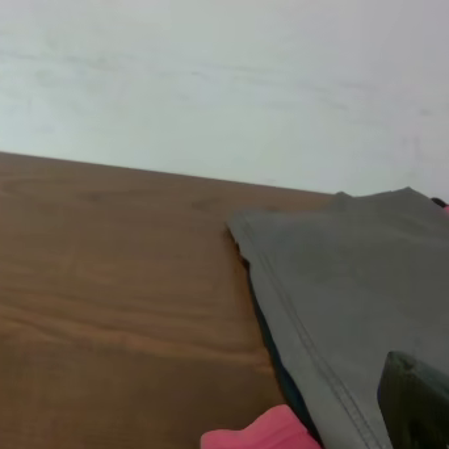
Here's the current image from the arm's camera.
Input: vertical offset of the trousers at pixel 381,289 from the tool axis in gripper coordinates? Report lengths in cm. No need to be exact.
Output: 12 centimeters down
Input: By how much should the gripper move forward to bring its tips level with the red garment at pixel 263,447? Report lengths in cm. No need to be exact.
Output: about 10 centimeters
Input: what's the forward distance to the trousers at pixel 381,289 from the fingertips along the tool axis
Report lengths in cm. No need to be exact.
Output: about 24 centimeters
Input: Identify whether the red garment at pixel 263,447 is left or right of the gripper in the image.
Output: right
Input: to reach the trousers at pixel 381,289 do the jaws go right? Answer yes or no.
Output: yes
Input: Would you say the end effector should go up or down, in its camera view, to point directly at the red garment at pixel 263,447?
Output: down
